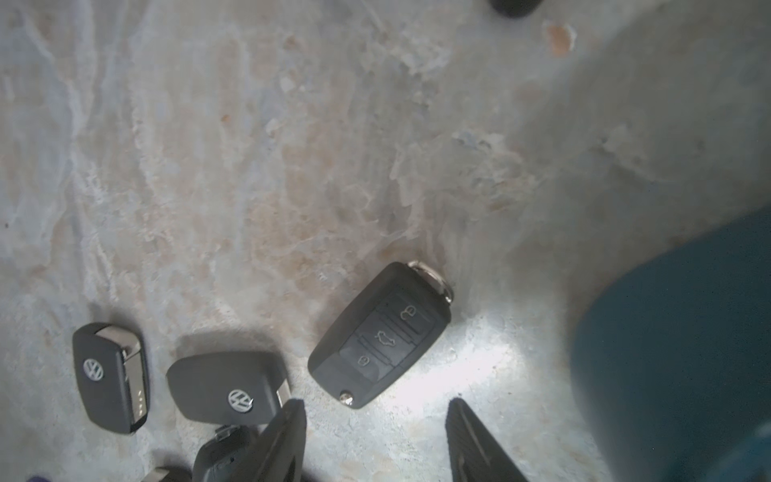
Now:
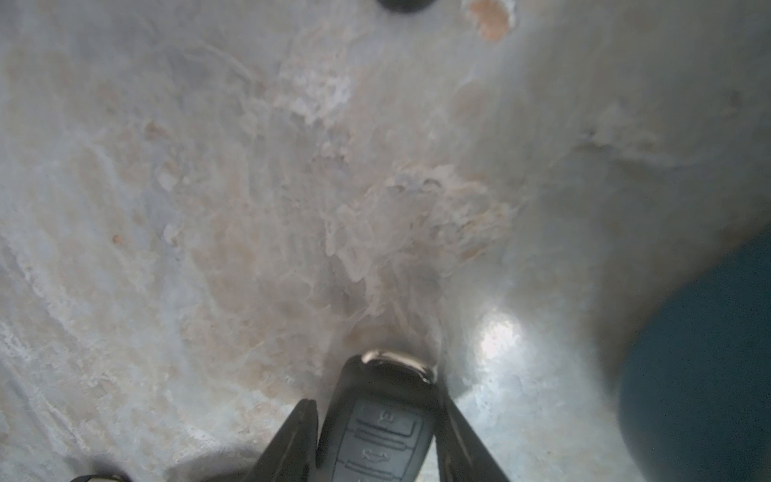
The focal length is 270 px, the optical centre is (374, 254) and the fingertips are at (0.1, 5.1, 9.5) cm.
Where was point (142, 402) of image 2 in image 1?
[185, 266]
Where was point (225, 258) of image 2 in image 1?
[309, 158]
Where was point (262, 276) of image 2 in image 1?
[333, 181]
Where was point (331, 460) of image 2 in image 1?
[350, 332]
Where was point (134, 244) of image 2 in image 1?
[238, 126]
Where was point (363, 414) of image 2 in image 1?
[393, 302]
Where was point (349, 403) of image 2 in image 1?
[386, 290]
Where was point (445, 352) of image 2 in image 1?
[454, 283]
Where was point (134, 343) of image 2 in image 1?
[202, 211]
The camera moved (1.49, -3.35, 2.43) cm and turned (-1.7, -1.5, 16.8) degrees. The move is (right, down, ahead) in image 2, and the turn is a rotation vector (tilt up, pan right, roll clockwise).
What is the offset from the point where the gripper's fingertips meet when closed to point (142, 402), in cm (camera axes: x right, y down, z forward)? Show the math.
Same point in image 1: (185, 266)
Lens distortion: small, but non-square pixels can throw off triangulation
Depth ~ 12.5 cm
Right of the camera ~ -10.7 cm
Down from the camera ~ 6.4 cm
From the fingertips = (right, down, depth) - fingertips = (-10.7, 6.4, 12.5) - (0.1, 5.1, 9.5) = (-10.8, 1.3, 3.0) cm
Would the fingertips close on that exact spot? no
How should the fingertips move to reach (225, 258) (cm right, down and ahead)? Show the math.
Same point in image 1: (309, 158)
Lens distortion: small, but non-square pixels can throw off triangulation
Depth ~ 9.2 cm
Right of the camera = (x - centre x) * depth / focal length = (225 - 374) * 9.2 / 270 = -5.1 cm
Down from the camera = (y - centre y) * depth / focal length = (258 - 254) * 9.2 / 270 = 0.1 cm
From the fingertips = (right, down, depth) - fingertips = (-5.1, 0.1, 9.2) - (0.1, 5.1, 9.5) = (-5.2, -5.0, -0.3) cm
Would the fingertips close on that exact spot? no
